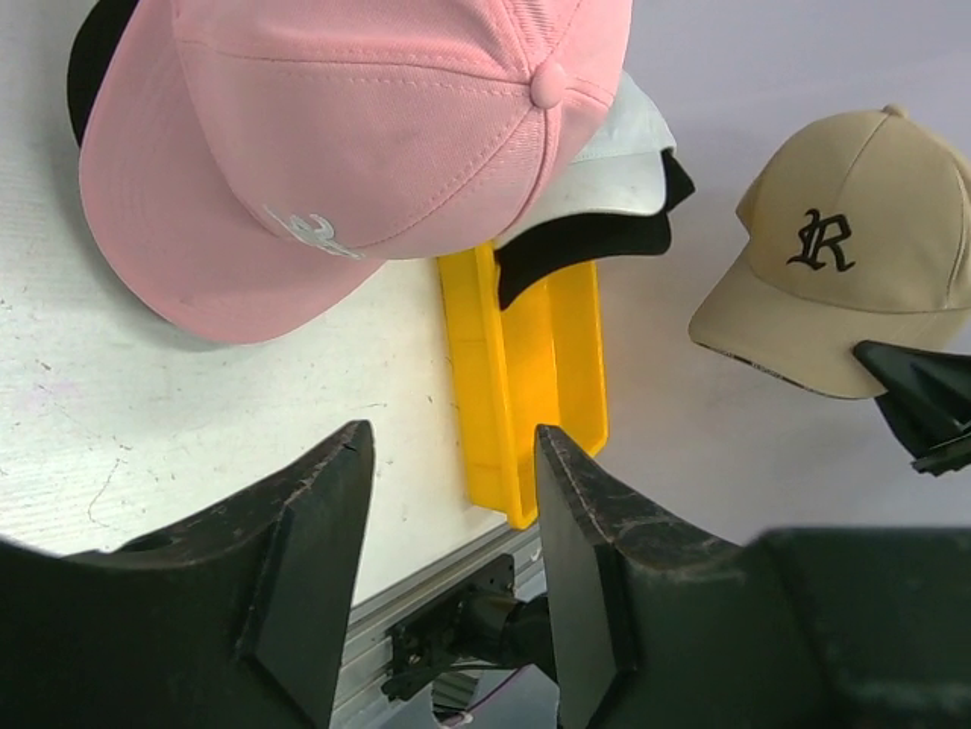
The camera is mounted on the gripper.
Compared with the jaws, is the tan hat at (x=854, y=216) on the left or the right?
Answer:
Right.
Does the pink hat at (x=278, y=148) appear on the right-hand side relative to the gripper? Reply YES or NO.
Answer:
NO.
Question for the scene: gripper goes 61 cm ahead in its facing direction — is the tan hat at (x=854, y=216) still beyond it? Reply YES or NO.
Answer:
NO.
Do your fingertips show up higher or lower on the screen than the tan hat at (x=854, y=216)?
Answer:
Lower.
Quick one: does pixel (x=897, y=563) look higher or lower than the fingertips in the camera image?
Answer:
Lower.
